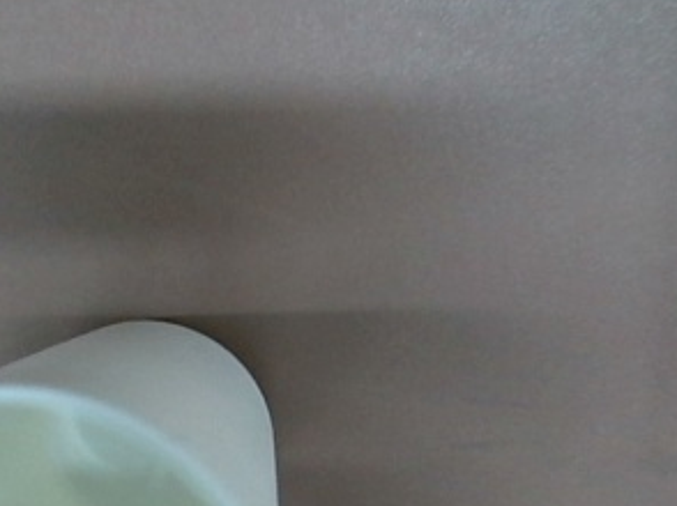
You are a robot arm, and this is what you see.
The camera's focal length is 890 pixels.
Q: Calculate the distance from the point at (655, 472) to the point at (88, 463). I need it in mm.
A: About 135 mm apart.
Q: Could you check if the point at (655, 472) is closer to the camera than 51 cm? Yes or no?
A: yes
